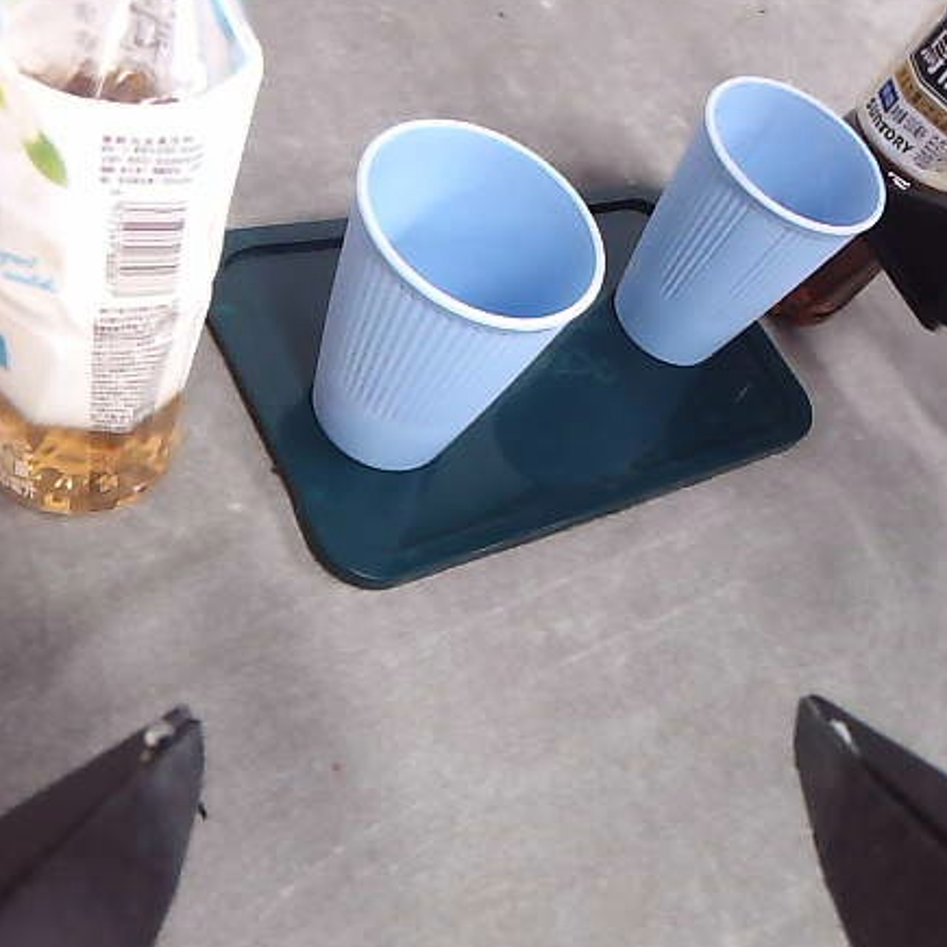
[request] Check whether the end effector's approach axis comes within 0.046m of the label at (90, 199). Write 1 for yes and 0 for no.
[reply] 0
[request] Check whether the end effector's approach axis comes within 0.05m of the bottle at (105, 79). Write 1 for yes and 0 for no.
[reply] 0
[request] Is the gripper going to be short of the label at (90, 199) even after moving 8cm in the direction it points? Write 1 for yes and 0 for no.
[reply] 1
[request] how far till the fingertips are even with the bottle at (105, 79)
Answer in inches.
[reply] 4.3in.
